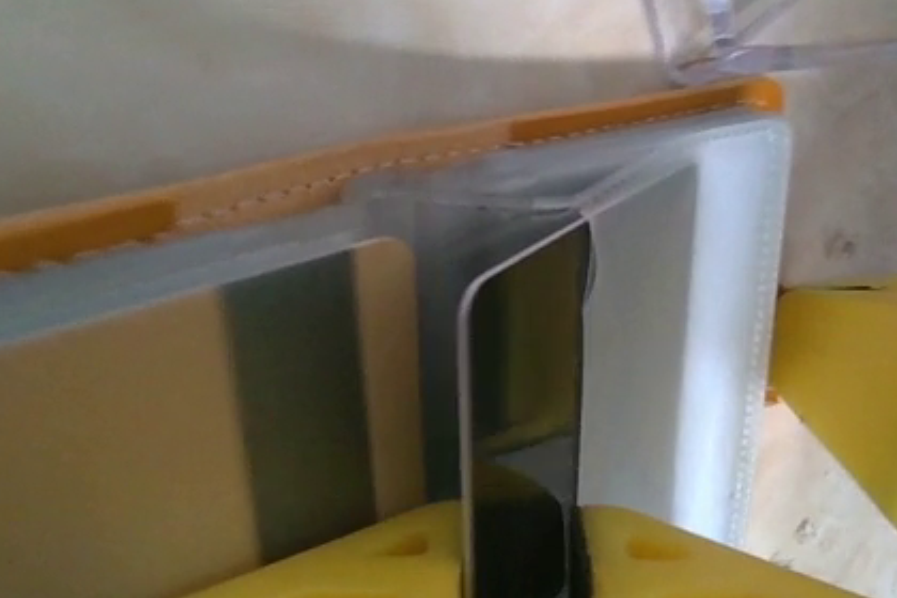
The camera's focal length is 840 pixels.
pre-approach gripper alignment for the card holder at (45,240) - left: 0.041 metres and up: 0.041 metres
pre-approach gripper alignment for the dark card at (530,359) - left: 0.000 metres and up: 0.027 metres
